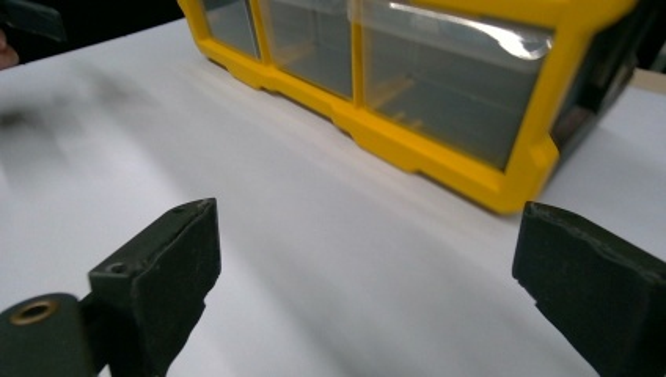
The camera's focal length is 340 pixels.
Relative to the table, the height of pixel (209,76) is 0.0 cm.
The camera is 16.1 cm above the table.
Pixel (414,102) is 4.5 cm above the table.
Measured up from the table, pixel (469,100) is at 5.9 cm.
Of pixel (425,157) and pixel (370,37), pixel (370,37) is higher.
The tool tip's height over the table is 7.7 cm.
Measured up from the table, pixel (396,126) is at 2.5 cm.
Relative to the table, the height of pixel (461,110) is 5.1 cm.
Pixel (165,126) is 0.0 cm above the table.
